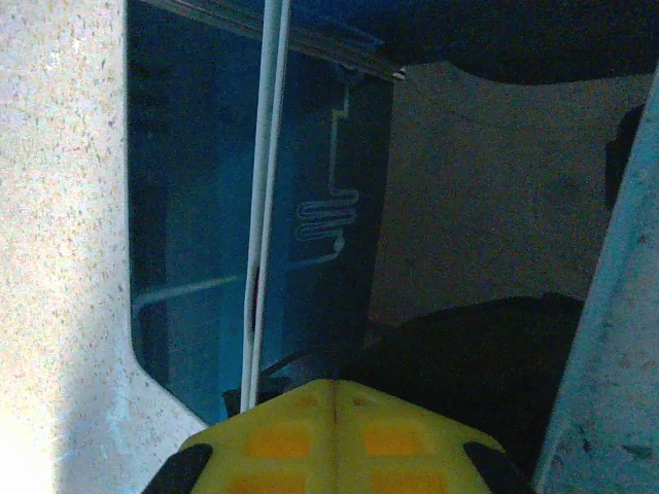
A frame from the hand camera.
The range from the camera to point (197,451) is 6 centimetres.
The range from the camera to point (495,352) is 8 centimetres.
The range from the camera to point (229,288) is 13 centimetres.
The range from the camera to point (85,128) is 19 centimetres.
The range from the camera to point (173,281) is 14 centimetres.
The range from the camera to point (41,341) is 27 centimetres.
